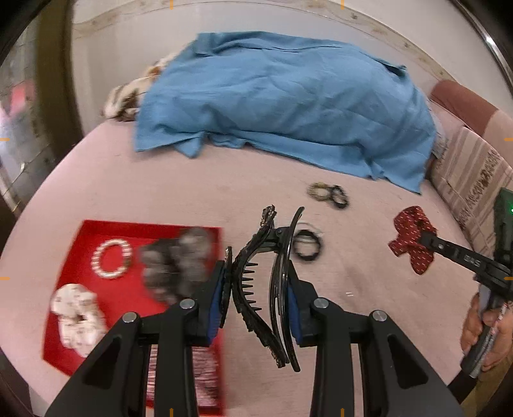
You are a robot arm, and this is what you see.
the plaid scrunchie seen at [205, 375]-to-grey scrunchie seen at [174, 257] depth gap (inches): 2.3
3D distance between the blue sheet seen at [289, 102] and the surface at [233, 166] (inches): 8.7
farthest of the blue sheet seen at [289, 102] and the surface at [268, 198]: blue sheet seen at [289, 102]
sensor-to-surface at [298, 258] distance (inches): 11.5
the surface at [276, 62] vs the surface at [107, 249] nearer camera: surface at [107, 249]
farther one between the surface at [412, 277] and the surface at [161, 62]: surface at [161, 62]
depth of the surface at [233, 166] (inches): 17.1
